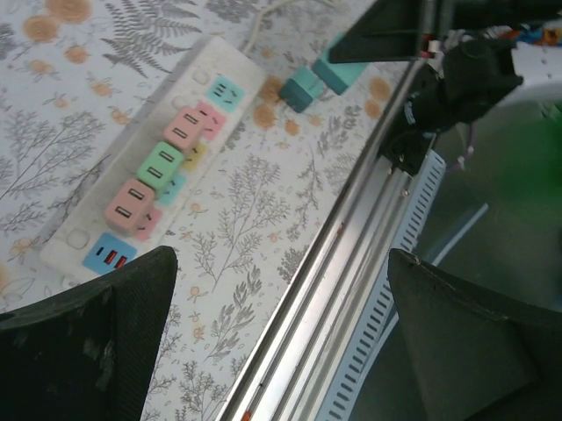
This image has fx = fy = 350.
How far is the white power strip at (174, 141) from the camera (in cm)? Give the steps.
Actual span ≈ 29.7 cm
Endpoints: (76, 280), (239, 51)
Apparent span = √((239 - 76)² + (280 - 51)²) = 281 px
Depth = focal length × actual span / apparent span = 350 × 29.7 / 281 = 37.0 cm
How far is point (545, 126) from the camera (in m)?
0.68
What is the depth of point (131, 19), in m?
0.39
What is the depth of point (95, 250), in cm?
30.3
